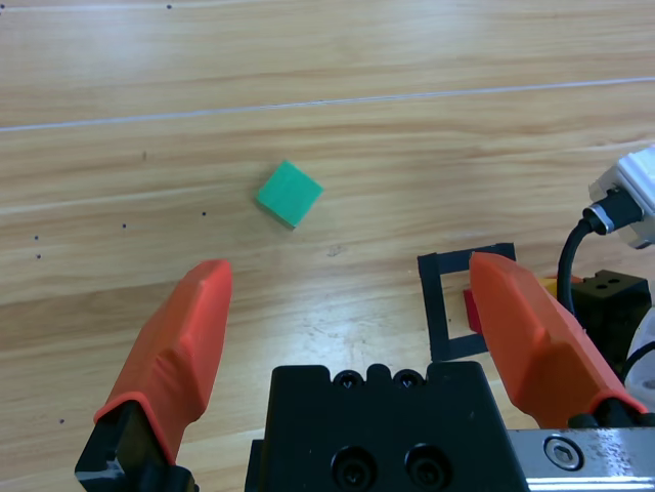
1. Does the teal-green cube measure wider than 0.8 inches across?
Yes
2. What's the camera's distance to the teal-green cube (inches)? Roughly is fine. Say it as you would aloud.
Thirteen inches
